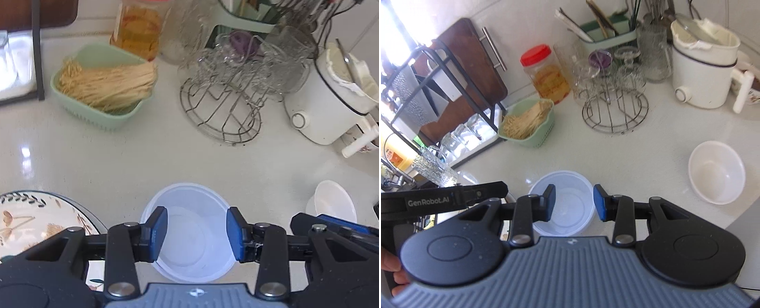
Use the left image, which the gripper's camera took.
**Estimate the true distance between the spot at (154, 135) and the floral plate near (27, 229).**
23.7 cm

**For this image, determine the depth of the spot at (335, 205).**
43.9 cm

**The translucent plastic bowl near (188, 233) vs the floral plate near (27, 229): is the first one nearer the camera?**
no

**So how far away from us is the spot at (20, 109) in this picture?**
33.8 cm

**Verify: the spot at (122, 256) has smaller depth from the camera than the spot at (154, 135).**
yes

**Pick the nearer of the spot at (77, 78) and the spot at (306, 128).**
the spot at (77, 78)

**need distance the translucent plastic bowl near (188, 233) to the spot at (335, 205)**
31.4 cm

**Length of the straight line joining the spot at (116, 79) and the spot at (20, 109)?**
16.7 cm

